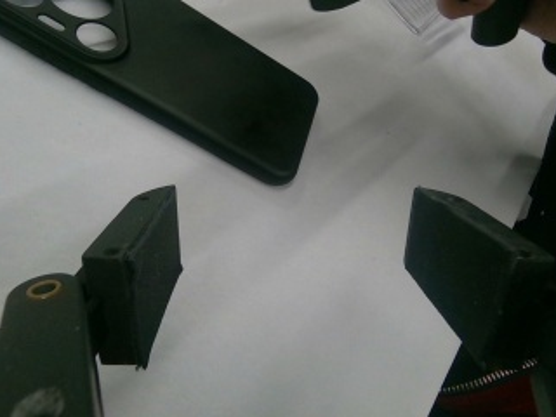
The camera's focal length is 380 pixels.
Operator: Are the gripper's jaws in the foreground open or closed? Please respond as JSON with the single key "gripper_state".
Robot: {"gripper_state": "open"}
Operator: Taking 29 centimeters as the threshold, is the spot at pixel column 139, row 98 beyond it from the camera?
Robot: no
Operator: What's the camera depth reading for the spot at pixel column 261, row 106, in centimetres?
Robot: 20.3 centimeters
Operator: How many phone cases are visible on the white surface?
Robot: There is one phone case on the surface.
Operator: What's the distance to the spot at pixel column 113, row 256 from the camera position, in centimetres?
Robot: 6.8 centimeters
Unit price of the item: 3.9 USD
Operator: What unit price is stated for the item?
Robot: 3.9 USD
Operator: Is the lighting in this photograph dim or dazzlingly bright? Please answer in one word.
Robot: Dim
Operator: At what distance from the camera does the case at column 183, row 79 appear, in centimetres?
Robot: 18.5 centimeters
